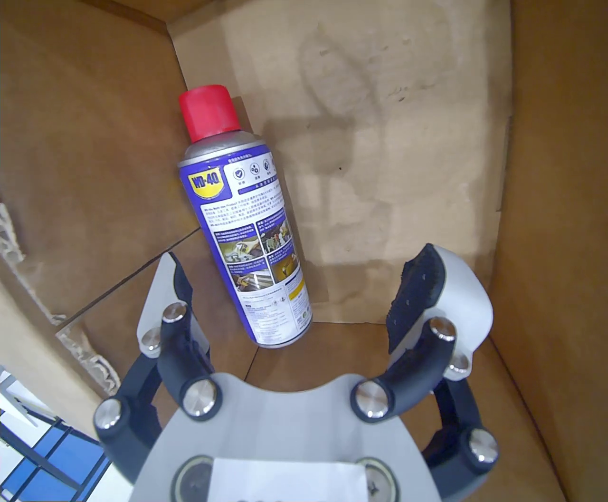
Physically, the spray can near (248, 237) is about 19.2 cm in length.
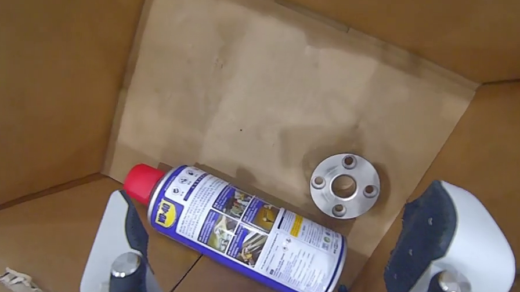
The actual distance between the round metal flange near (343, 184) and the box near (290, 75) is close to 10.5 cm.
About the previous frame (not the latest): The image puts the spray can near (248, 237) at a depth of 14.7 cm.
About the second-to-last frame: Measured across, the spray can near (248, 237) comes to 5.9 cm.
